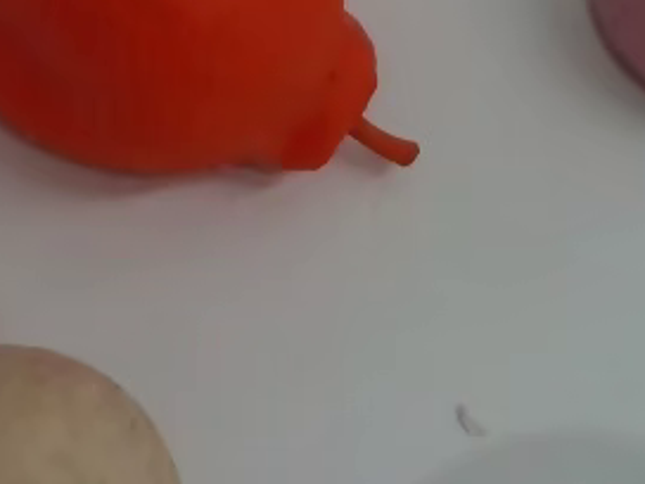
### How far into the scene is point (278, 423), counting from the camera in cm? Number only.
29

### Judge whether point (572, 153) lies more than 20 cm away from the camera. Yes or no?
yes

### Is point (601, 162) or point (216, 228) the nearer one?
point (216, 228)

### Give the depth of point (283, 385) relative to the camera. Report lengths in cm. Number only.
29

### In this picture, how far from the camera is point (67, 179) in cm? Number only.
29

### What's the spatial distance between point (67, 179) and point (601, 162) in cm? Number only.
13

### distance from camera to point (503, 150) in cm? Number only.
34

